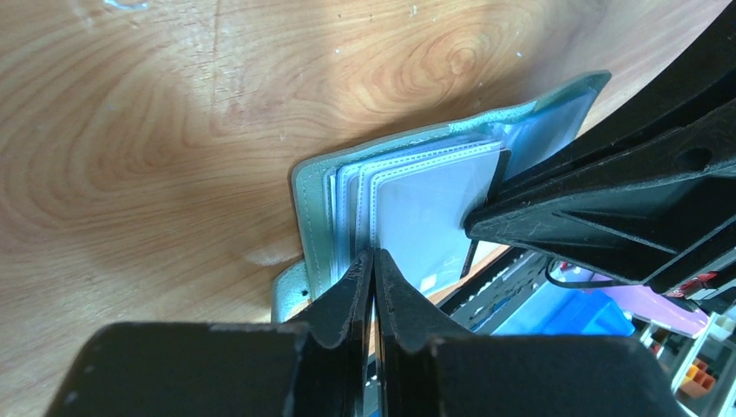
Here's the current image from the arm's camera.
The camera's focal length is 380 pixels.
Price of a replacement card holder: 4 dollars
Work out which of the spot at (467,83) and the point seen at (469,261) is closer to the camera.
The spot at (467,83)
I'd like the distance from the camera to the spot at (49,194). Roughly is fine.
About 7 centimetres
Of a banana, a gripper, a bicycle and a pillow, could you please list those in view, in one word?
Gripper
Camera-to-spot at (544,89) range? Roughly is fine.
About 19 centimetres
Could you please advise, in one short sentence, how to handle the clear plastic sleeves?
Turn them gently so they don't crease or tear.
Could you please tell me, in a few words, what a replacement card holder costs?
4 dollars
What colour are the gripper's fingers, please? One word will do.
Black
